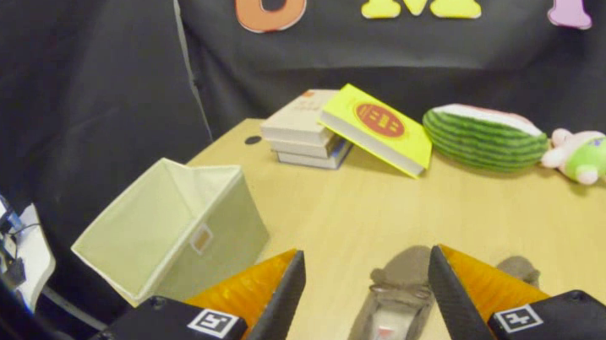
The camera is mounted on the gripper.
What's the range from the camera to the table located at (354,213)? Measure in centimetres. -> From the lens, the table located at (354,213) is about 52.2cm away.
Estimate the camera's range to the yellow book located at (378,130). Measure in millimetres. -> The yellow book located at (378,130) is at a depth of 589mm.
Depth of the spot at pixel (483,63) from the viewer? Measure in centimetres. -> In this image, the depth of the spot at pixel (483,63) is roughly 63.3cm.
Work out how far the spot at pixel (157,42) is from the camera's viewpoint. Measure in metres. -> From the viewpoint of this photo, the spot at pixel (157,42) is 0.920m away.
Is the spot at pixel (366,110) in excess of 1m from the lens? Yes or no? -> No
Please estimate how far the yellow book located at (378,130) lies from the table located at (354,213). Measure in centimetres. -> Between the yellow book located at (378,130) and the table located at (354,213), the distance is 21.9cm.
